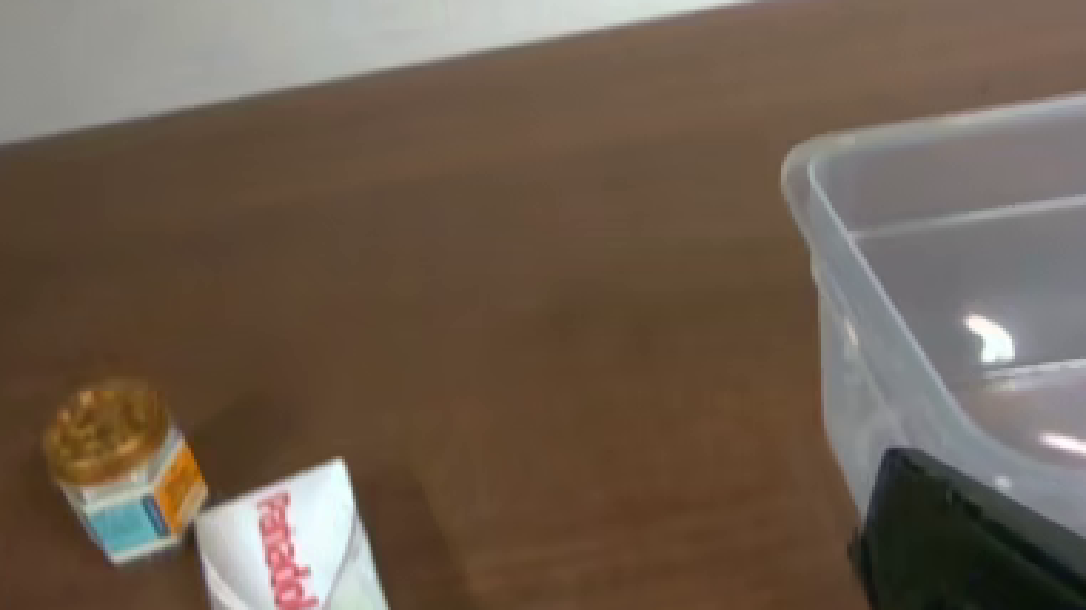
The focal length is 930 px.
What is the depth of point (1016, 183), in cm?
26.8
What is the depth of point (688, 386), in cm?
33.5
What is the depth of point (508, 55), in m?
0.624
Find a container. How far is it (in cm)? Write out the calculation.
Position in the image: (115, 446)
Edge pixels: (82, 389), (167, 548)
Span in pixels = sqrt((167 - 82)^2 + (548 - 389)^2) = 180 px
True span ≈ 6.0 cm
Depth = focal length * true span / span in pixels = 930 * 6.0 / 180 = 31.0 cm
